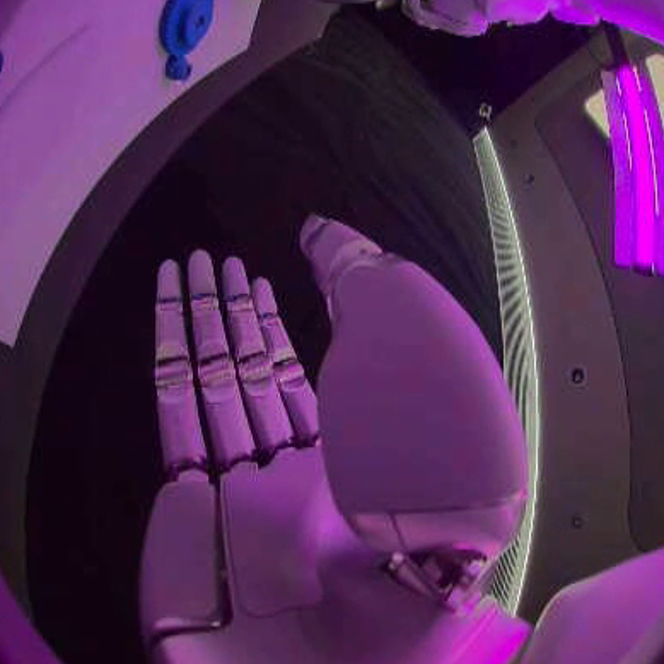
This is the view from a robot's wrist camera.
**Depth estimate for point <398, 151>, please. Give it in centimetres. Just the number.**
107.2

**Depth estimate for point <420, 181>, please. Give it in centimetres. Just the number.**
111.7

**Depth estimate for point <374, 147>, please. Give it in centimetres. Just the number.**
97.6

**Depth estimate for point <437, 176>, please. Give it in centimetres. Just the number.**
123.8

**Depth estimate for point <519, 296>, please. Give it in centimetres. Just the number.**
122.3

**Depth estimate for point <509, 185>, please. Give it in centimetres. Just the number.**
146.1

